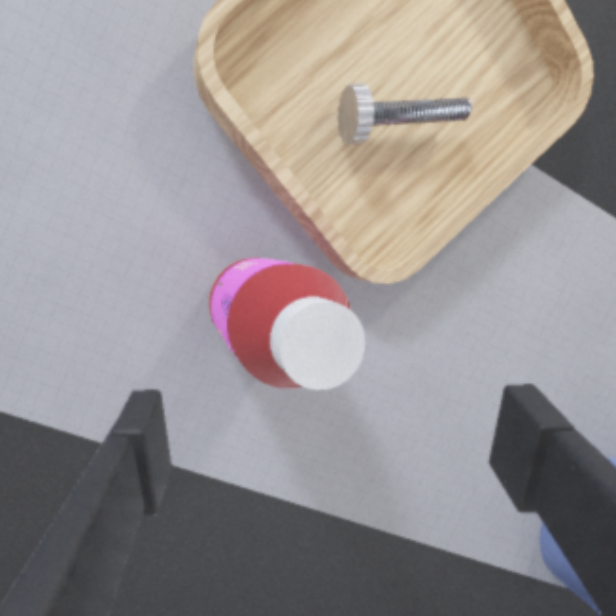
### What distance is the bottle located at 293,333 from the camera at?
The camera sees the bottle located at 293,333 at a depth of 15.5 centimetres.

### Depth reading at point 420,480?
In camera coordinates, point 420,480 has a depth of 32.1 centimetres.

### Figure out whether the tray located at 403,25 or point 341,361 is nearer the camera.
Of point 341,361 and the tray located at 403,25, the camera is closer to point 341,361.

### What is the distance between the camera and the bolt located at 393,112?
Along the camera's viewing axis, the bolt located at 393,112 is 25.7 centimetres out.

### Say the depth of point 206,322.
Seen from the camera, point 206,322 lies at a depth of 26.2 centimetres.

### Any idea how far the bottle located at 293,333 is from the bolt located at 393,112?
From the bottle located at 293,333 to the bolt located at 393,112 it is 15.7 centimetres.

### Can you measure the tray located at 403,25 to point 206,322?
The direct distance between the tray located at 403,25 and point 206,322 works out to 19.4 centimetres.

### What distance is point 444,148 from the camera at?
The z-distance from the camera to point 444,148 is 29.0 centimetres.

